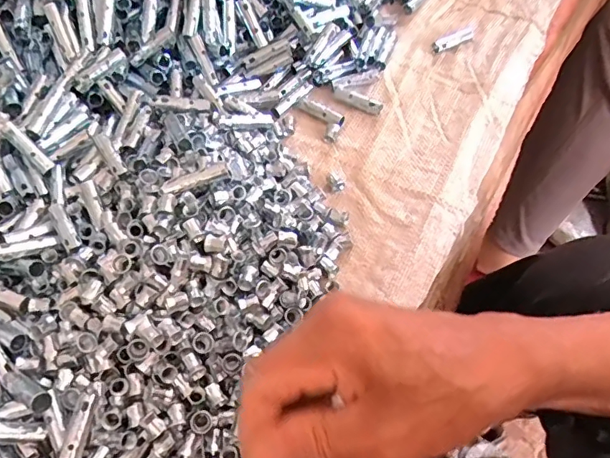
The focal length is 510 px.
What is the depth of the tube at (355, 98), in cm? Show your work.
Edge pixels: (332, 90), (381, 111)
Physical size ~ 4.3 cm
Apparent size = sqrt((381 - 332)**2 + (111 - 90)**2) = 53 px
Distance from the camera = focal length * physical size / apparent size = 510 * 4.3 / 53 = 41.4 cm
